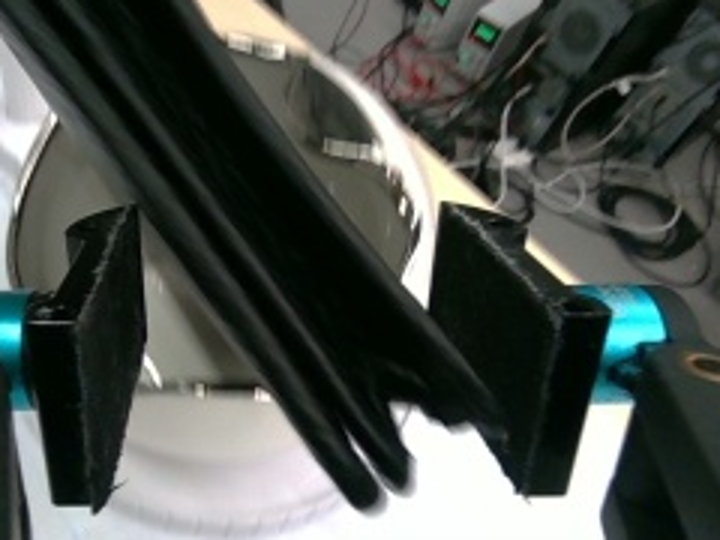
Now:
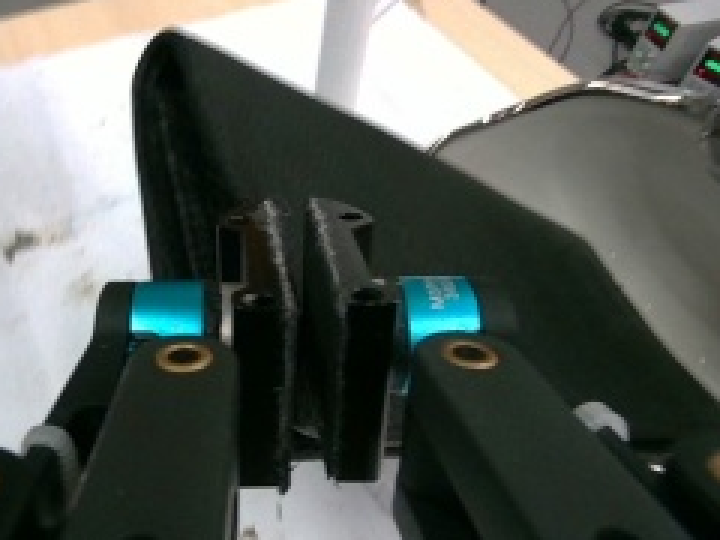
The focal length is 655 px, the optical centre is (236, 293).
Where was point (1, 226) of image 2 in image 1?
out of view
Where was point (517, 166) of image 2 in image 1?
hidden
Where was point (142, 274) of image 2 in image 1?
out of view
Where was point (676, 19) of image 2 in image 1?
out of view
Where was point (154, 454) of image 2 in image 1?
on the gripper
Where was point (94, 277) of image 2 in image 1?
out of view
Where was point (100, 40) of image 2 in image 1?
out of view
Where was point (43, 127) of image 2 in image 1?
out of view
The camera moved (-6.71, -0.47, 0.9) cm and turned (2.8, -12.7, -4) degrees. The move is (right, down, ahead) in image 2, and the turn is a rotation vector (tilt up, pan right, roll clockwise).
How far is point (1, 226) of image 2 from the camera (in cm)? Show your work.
Match in image 1: out of view, so can't triangulate
Depth by eye ≈ 30.6 cm
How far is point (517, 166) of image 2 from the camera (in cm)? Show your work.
Match in image 1: hidden, so can't triangulate
Depth by eye ≈ 22.7 cm
